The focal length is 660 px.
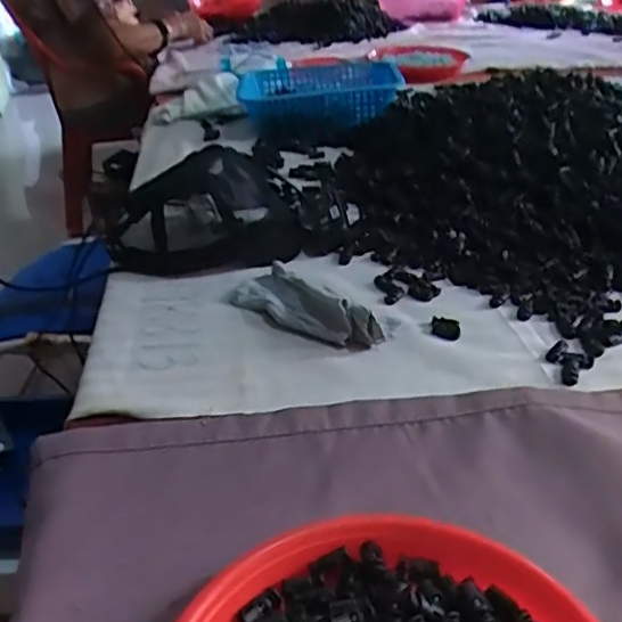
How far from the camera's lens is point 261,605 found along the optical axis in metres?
0.410

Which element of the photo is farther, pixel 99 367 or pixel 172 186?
pixel 172 186

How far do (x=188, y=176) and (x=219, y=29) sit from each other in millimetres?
1339

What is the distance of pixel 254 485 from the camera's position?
0.491m

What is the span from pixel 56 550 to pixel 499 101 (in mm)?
818

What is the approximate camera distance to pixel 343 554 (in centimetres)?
43.0

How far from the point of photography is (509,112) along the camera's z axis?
3.029ft

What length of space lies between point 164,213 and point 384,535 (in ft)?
1.832

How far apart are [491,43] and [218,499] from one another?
1.946m

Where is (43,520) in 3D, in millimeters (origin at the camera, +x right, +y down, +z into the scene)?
(-188, 147, 465)

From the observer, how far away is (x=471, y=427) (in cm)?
54.0

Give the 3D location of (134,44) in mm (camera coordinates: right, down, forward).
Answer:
(-453, -684, 1704)

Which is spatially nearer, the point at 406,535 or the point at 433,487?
the point at 406,535

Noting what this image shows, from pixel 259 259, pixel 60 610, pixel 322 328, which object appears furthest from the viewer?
pixel 259 259

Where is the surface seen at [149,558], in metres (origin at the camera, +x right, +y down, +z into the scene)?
(-0.106, 0.163, 0.437)

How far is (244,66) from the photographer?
57.88 inches

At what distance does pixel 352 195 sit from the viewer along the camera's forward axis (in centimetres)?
94.5

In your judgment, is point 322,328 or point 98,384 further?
point 322,328

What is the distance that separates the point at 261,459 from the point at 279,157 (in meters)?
0.698

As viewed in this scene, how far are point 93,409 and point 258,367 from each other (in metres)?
0.150

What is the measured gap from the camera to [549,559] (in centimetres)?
43.8

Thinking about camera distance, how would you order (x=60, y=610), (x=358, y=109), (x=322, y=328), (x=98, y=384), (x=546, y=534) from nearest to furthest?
(x=60, y=610), (x=546, y=534), (x=98, y=384), (x=322, y=328), (x=358, y=109)

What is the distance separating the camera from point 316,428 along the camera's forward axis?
546 mm
